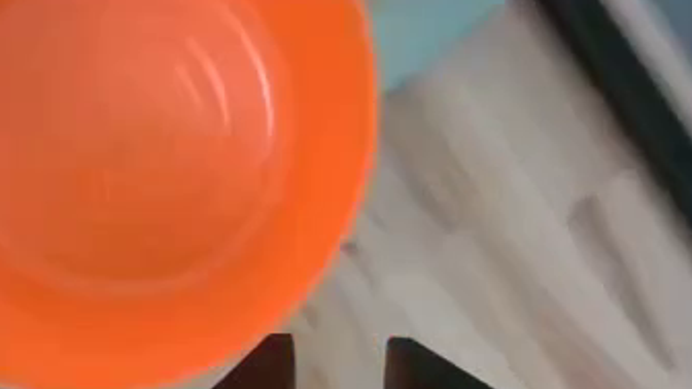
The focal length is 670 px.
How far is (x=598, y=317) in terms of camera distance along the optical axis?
35.3cm

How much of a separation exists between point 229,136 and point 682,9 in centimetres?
29.2

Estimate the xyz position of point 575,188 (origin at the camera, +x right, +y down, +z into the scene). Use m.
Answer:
(0.115, -0.002, 0.352)

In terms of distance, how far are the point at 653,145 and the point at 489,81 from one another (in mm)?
87

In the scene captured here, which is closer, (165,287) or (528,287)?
(165,287)

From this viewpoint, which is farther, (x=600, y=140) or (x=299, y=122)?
(x=600, y=140)

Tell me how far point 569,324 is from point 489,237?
6.2 cm

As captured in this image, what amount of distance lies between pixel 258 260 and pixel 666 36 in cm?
28.9

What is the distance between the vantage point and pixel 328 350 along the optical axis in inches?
13.30

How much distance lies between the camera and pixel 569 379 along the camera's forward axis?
1.152 feet

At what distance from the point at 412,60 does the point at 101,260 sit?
0.105 m

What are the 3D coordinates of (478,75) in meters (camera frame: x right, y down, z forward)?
(0.065, -0.059, 0.346)

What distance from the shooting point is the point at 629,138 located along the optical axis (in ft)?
1.164

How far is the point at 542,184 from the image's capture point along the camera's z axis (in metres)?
0.350

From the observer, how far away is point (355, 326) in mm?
339

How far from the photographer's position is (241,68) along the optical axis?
0.147 meters

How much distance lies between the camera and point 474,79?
13.63 inches

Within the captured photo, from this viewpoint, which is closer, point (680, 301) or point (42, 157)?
point (42, 157)

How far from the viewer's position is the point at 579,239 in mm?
352

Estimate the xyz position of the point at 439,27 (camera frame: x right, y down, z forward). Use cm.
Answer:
(2.6, -4.8, 20.1)

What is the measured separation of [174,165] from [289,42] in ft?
0.123
